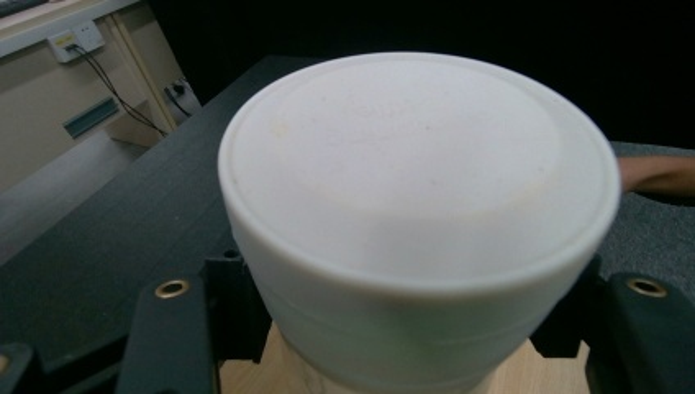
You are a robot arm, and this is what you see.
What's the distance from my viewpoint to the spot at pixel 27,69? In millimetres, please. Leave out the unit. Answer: 1122
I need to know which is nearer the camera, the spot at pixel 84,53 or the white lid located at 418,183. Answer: white lid located at 418,183
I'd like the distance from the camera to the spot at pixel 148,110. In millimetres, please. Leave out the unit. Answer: 1544
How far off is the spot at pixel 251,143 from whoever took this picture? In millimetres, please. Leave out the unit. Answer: 65
